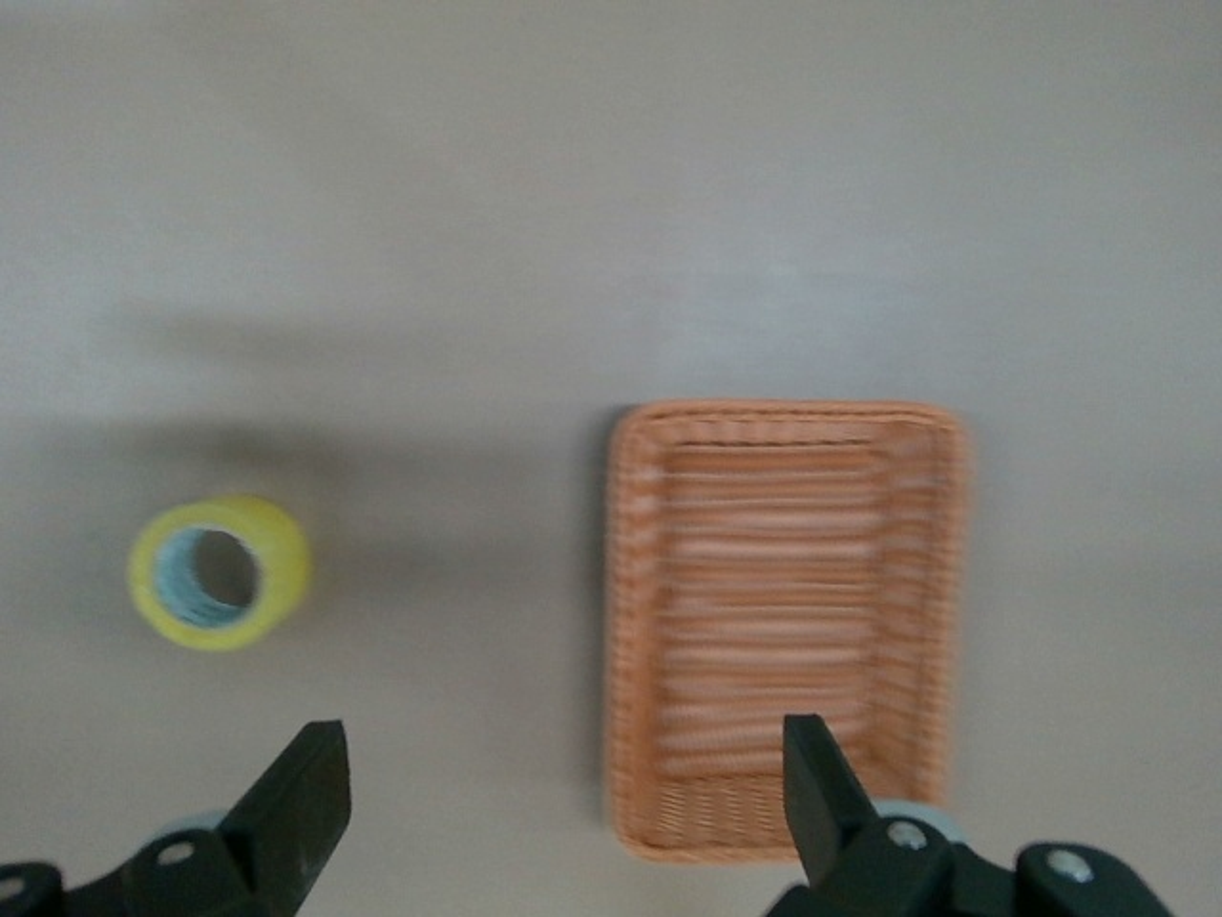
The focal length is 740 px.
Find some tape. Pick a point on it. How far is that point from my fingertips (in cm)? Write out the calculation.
Where the fingertips would meet: at (566, 730), depth: about 16.4 cm
Tape: at (260, 568), depth: about 52.1 cm
Forward = object depth - fingertip depth = 52.1 - 16.4 = 35.7 cm
Right of the fingertips: about -24.0 cm
Down from the fingertips: about 1.6 cm
Distance = sqrt(forward^2 + right^2 + down^2) = sqrt(35.7^2 + (-24.0)^2 + 1.6^2) = 43.0 cm
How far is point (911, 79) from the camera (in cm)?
54.0
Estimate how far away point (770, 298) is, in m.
0.557
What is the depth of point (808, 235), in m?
0.552
